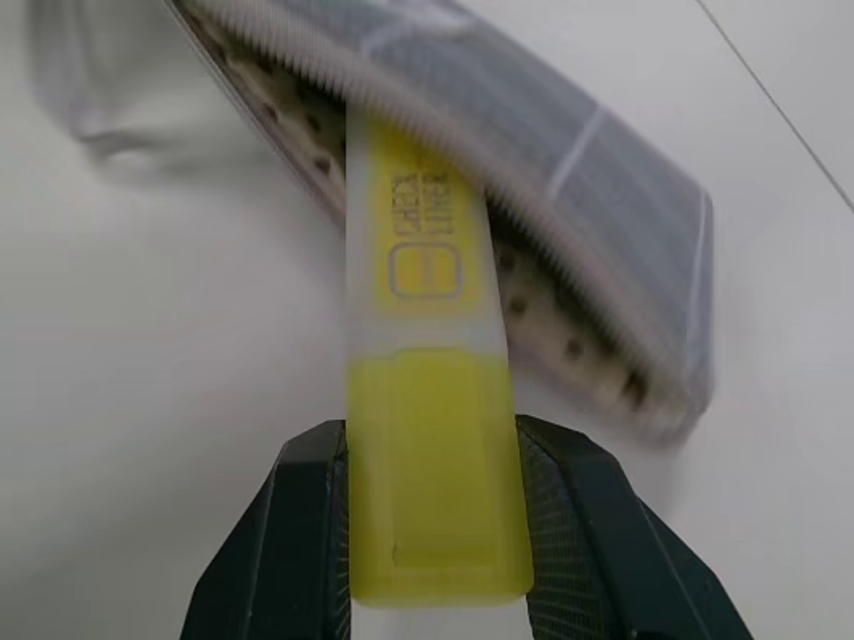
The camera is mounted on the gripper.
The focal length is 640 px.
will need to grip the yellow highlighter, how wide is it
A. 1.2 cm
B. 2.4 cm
B.
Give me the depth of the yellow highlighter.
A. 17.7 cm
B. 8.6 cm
B.
